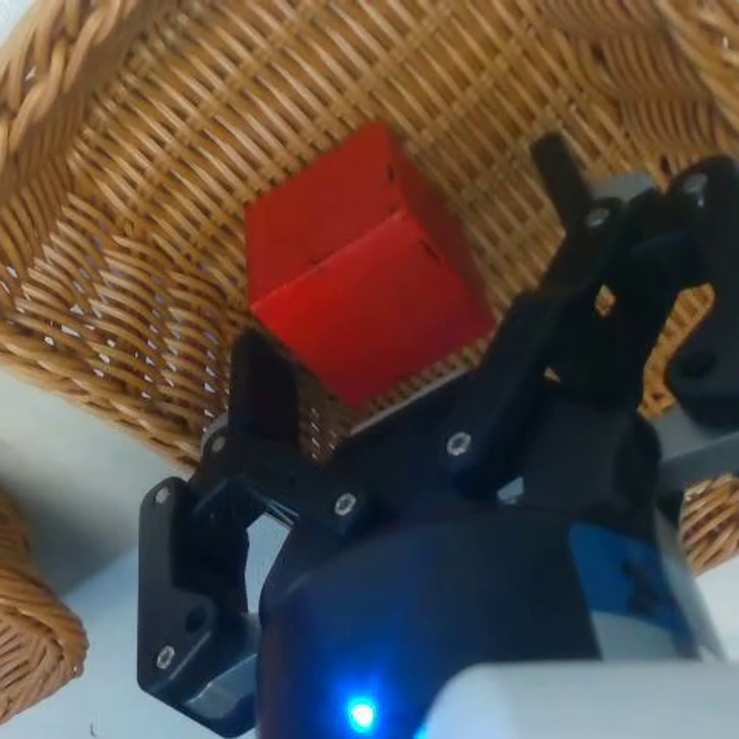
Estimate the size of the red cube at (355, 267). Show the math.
Actual size ≈ 6.8 cm
Edge pixels: (293, 178), (426, 370)
Size in the image = sqrt((426 - 293)^2 + (370 - 178)^2) = 234 px
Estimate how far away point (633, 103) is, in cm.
26.9
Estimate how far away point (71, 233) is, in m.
0.273
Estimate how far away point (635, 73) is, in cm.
25.0
